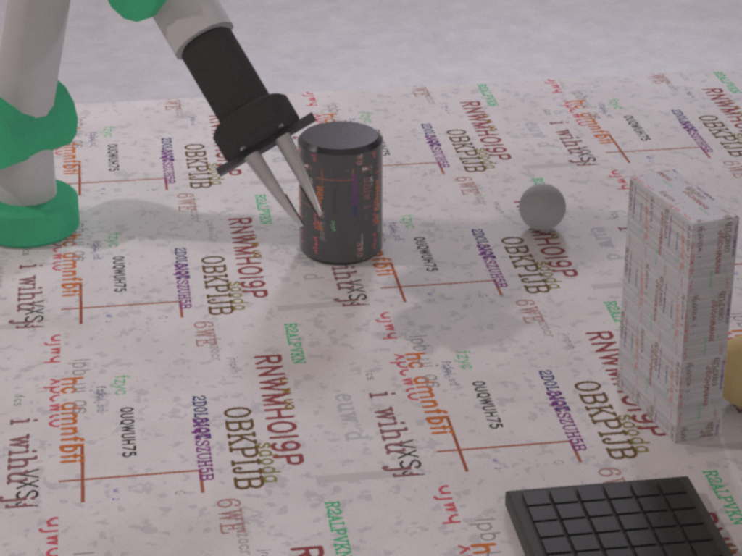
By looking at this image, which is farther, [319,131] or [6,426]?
[319,131]

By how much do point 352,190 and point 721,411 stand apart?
384mm

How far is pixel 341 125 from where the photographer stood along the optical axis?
5.267ft

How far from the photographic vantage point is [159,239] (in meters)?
1.654

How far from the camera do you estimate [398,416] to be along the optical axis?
53.85 inches

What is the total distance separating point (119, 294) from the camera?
1554mm

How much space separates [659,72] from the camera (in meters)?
3.924

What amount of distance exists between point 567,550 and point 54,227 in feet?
2.138

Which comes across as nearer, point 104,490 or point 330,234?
point 104,490

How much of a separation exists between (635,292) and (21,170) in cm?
58.3

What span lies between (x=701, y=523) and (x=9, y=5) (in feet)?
2.406

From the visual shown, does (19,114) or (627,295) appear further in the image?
(19,114)

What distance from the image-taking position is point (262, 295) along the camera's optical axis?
1.551 m

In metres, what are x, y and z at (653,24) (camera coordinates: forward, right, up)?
(4.214, 0.652, 0.585)

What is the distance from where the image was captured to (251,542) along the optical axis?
1.219m

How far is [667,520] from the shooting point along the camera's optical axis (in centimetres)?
121.2

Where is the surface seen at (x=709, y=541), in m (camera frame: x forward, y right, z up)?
(1.193, 0.221, -0.172)
